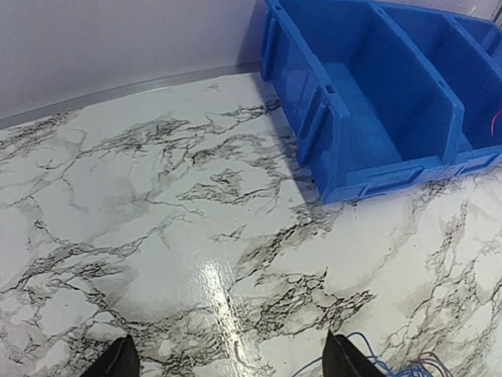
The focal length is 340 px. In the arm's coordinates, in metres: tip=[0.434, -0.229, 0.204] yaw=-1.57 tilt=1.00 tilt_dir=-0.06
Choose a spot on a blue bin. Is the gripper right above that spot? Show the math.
Blue bin: at (390, 89)
Where the gripper would land: (211, 366)
Offset right in the image ≈ 0.215 m
Offset up in the image ≈ 0.290 m
Image right, in the arm's axes = (cos(yaw), sin(yaw)) = (cos(-1.57), sin(-1.57)) = (0.001, -1.000)
Image up, in the arm's axes = (-sin(yaw), cos(yaw)) = (1.000, 0.001)
Move = offset right × image right + offset up × image up = 0.215 × (0.001, -1.000) + 0.290 × (1.000, 0.001) = (0.290, -0.215) m
Goal = tip + move = (0.434, -0.229) + (0.290, -0.215) = (0.724, -0.444) m
Distance to move = √(0.290² + (-0.215)²) = 0.361 m
Lined up (within 0.02 m)? 0.361 ≥ 0.02, so no
